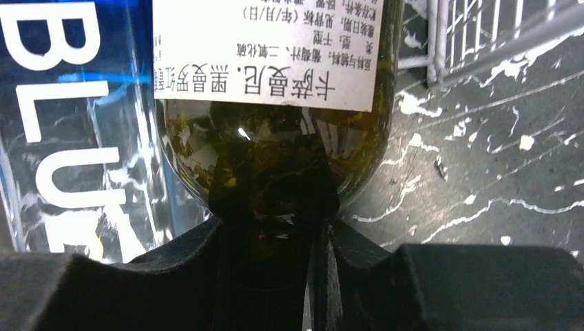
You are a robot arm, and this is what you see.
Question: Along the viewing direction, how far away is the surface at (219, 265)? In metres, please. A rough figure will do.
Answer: around 0.09 metres

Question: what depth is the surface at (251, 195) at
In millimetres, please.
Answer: around 84 millimetres

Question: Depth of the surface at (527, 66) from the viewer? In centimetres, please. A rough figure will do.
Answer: around 13 centimetres

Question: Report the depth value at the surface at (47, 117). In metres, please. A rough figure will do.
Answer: around 0.10 metres

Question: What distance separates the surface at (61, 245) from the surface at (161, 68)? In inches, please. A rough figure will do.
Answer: around 3 inches

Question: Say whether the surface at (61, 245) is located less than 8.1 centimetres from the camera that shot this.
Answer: no

